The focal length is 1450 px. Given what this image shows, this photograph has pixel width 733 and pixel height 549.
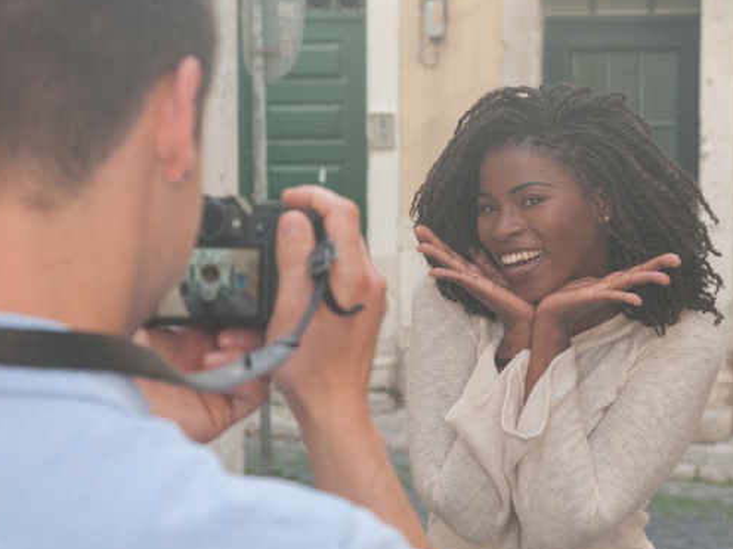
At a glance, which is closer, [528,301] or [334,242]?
[334,242]

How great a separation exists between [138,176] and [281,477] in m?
6.87

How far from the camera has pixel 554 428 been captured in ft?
8.18

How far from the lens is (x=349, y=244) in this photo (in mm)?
1344

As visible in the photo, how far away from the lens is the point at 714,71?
9.69 meters

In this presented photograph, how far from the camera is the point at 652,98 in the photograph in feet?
33.6

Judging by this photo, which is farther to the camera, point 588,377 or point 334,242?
point 588,377

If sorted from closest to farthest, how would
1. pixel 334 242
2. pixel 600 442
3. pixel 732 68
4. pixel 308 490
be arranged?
pixel 308 490
pixel 334 242
pixel 600 442
pixel 732 68

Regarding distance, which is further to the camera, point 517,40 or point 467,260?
point 517,40

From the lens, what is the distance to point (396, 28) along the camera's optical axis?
10.1 m

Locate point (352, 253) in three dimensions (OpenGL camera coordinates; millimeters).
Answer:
(-13, 20, -1344)

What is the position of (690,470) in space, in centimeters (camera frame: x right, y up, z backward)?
(190, -115, -855)

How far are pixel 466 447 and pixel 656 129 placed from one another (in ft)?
26.1

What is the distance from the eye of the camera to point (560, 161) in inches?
108

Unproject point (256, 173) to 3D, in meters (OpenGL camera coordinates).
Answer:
(-0.58, 0.54, -7.64)

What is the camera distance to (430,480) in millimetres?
2556

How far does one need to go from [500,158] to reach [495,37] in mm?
7440

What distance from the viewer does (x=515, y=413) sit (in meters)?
2.54

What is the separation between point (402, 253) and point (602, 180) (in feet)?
24.0

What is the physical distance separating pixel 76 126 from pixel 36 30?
75 mm

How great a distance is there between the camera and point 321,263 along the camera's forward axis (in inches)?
52.0

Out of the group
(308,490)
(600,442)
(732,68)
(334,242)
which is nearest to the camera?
(308,490)

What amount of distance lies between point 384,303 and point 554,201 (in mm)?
1369
